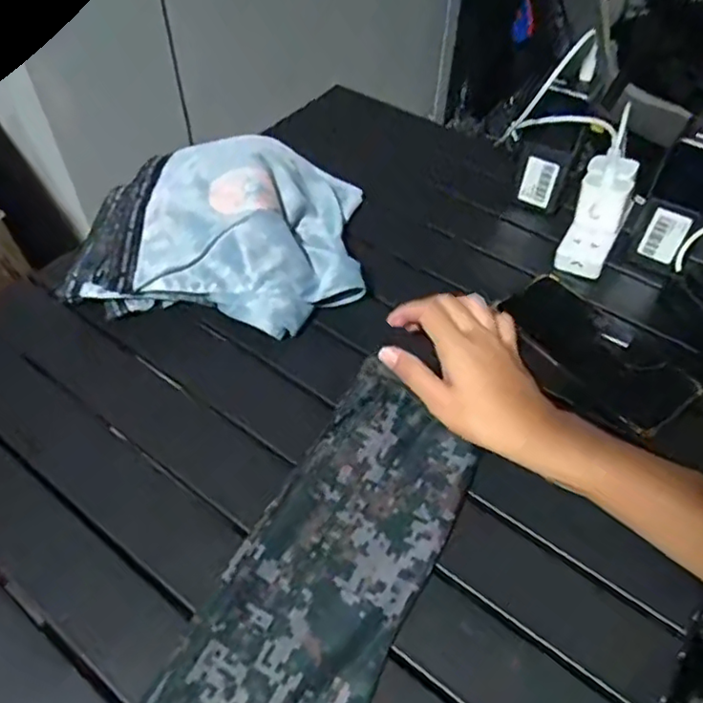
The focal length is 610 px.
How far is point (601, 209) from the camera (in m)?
0.554
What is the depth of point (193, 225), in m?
0.529
